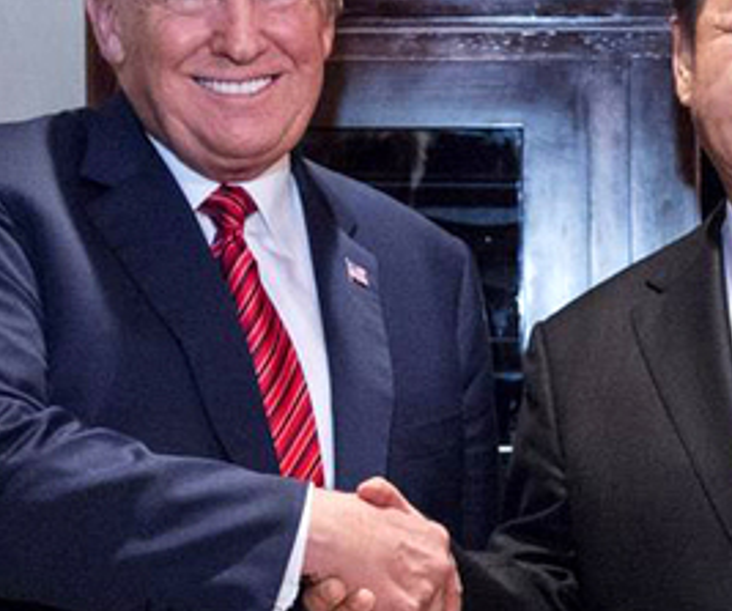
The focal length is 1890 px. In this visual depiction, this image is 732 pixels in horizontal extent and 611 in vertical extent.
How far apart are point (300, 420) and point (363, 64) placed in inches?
27.0

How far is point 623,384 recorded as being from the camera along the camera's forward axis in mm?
1755

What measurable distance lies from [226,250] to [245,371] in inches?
5.8

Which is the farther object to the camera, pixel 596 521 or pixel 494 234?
pixel 494 234

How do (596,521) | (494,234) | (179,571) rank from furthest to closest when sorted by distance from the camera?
(494,234) → (596,521) → (179,571)

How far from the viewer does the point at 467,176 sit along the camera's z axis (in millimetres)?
2197

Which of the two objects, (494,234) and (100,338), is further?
(494,234)

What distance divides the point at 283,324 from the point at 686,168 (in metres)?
0.67

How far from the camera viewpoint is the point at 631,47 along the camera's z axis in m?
2.17

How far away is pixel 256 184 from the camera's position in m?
1.77

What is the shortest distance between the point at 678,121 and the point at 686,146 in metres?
0.03

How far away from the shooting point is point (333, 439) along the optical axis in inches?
65.3

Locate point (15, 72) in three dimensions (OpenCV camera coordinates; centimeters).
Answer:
(-43, -28, 238)

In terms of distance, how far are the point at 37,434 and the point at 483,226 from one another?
0.82 metres

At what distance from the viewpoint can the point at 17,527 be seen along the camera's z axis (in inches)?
57.8

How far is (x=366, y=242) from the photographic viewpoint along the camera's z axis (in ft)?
6.02

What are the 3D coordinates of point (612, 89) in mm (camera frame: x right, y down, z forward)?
(284, -249, 2175)

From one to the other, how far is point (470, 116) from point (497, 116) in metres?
0.03

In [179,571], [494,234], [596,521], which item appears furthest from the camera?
[494,234]

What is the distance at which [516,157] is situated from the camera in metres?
2.19

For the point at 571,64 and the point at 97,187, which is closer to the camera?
the point at 97,187

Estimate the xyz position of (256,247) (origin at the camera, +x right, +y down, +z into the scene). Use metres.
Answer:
(-0.10, -0.05, 1.76)

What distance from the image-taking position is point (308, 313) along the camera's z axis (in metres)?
1.74
